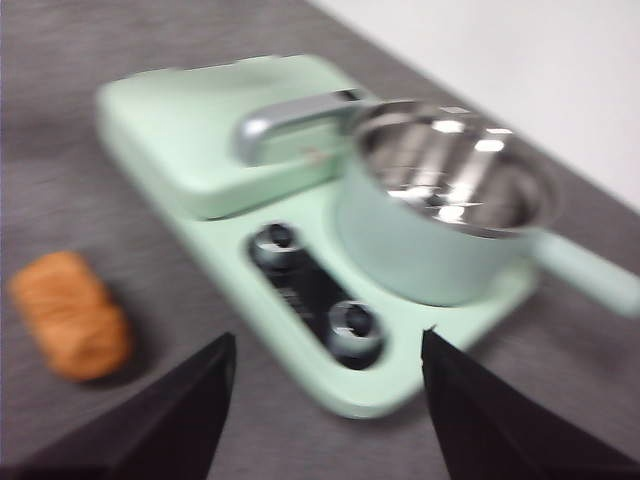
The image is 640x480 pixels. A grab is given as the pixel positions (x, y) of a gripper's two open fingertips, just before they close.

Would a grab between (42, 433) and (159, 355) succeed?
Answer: No

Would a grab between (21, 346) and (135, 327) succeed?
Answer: Yes

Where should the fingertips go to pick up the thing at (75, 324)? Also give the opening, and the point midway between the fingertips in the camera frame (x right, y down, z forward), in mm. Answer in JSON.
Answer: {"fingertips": [[20, 352], [120, 304]], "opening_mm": 67, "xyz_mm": [-177, 62, 316]}

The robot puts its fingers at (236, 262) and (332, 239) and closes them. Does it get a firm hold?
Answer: No

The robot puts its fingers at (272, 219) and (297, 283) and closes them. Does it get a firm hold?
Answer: Yes

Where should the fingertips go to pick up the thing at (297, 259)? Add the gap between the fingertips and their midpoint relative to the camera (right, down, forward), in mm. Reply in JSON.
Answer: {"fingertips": [[266, 216], [295, 288]], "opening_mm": 73, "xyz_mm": [-36, 9, 341]}

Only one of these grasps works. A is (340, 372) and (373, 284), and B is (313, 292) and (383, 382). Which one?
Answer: B

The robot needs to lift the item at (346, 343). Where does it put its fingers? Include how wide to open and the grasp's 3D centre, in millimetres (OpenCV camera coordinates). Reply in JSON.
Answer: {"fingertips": [[315, 312], [390, 354]], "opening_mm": 58, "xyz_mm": [16, 64, 306]}

